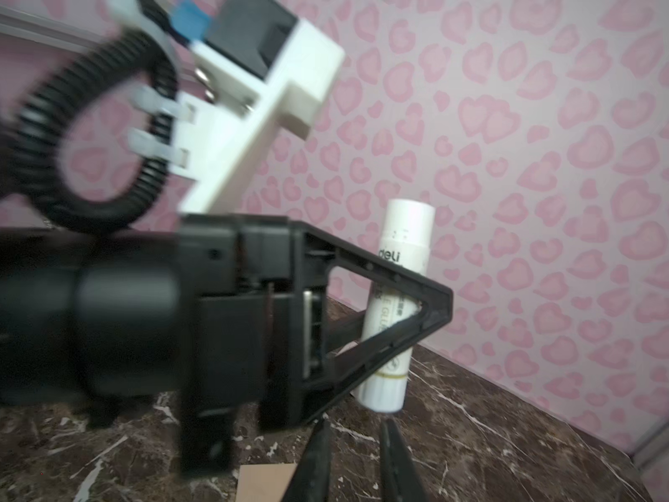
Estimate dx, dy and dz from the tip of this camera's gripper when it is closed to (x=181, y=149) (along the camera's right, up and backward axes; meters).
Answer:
(-0.062, 0.086, -0.016)

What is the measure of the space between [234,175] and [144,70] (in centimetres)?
4.2

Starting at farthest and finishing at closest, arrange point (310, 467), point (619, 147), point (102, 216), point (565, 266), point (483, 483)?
point (565, 266)
point (619, 147)
point (483, 483)
point (102, 216)
point (310, 467)

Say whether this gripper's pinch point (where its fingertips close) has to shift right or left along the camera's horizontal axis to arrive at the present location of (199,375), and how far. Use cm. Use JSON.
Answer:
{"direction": "left", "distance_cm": 3.8}

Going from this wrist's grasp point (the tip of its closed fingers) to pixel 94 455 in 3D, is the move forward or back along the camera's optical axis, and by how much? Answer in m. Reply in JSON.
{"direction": "forward", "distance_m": 0.262}

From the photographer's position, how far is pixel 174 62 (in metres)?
0.104

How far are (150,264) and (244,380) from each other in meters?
0.047

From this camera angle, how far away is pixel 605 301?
546mm

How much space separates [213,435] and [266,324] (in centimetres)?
2.8

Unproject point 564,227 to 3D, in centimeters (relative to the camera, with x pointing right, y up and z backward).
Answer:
(47.0, 4.5, -54.4)

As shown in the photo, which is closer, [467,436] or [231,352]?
[231,352]

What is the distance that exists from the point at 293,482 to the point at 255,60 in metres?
0.120

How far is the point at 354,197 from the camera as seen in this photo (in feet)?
2.307

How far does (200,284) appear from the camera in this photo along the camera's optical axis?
7.0cm

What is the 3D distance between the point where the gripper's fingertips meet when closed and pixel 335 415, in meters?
0.438

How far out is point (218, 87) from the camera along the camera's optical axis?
0.364 ft

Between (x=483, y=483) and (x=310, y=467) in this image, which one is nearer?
(x=310, y=467)

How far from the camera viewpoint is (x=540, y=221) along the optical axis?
21.95 inches

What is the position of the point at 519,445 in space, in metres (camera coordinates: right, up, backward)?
(0.361, -0.352, -0.521)

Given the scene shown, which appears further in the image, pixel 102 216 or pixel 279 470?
pixel 279 470

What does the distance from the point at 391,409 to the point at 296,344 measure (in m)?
0.064

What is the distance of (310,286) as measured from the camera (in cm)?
9.4

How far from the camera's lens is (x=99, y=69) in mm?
85

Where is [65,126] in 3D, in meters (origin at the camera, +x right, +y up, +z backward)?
(-0.072, 0.031, -0.081)

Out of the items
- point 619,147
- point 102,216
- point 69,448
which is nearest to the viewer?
point 102,216

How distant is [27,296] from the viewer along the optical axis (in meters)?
0.082

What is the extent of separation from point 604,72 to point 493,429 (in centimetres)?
65.0
